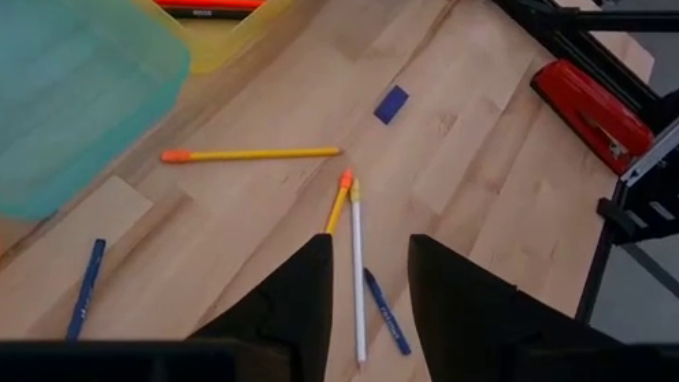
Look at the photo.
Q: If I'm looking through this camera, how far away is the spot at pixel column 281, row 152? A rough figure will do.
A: About 44 cm.
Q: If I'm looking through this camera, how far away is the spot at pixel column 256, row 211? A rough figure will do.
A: About 41 cm.
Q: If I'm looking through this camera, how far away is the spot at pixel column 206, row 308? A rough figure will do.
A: About 37 cm.
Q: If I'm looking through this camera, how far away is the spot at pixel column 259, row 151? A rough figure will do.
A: About 43 cm.
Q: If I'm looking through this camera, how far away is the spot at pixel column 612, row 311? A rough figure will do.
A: About 169 cm.
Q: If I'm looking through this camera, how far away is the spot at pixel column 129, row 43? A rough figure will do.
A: About 41 cm.
